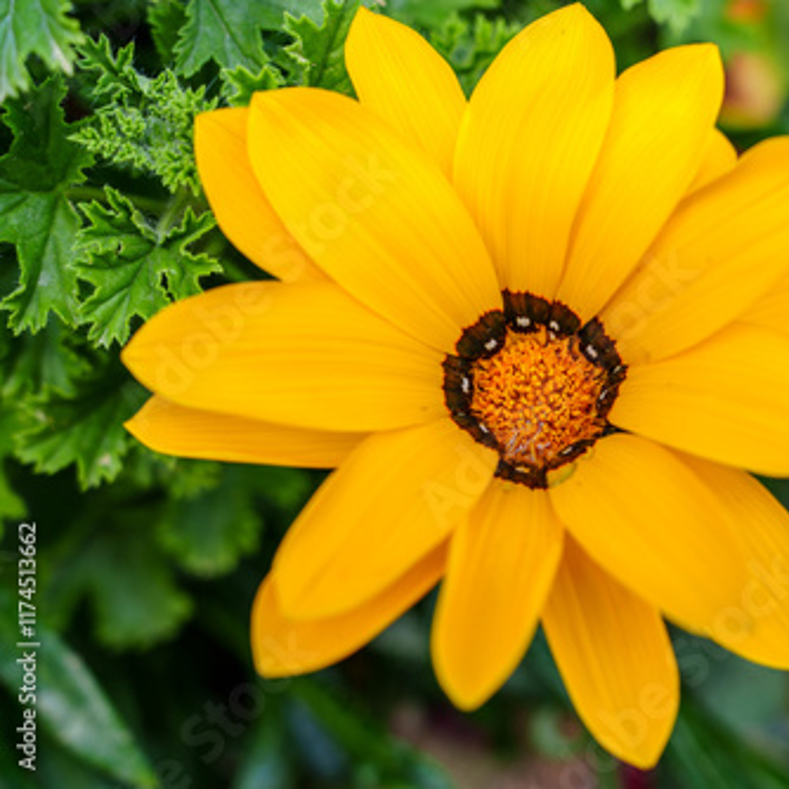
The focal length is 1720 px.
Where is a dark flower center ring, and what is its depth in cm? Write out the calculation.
Location: (532, 386)
Opposite edges: (527, 294), (539, 487)
Span in the image = √((539 − 527)² + (487 − 294)²) = 193 px
Physical span ≈ 2.0 cm
Distance from the camera = focal length × physical span ÷ span in the image = 1720 × 2.0 ÷ 193 = 17.8 cm
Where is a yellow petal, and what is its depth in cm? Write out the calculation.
Location: (287, 360)
Opposite edges: (133, 338), (440, 381)
Span in the image = √((440 − 133)² + (381 − 338)²) = 310 px
Physical span ≈ 2.9 cm
Distance from the camera = focal length × physical span ÷ span in the image = 1720 × 2.9 ÷ 310 = 16.1 cm
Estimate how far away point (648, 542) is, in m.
0.162
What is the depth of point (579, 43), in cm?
16.9
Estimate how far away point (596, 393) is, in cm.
17.6
